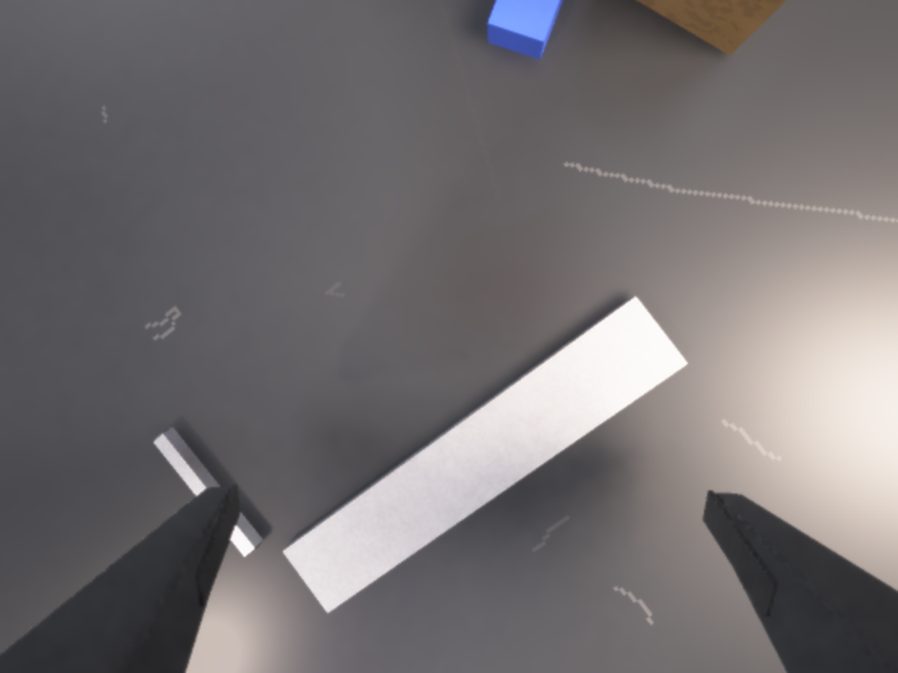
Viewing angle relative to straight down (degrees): 5 degrees
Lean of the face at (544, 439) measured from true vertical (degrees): 90 degrees
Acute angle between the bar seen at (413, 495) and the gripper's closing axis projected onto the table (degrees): 38 degrees
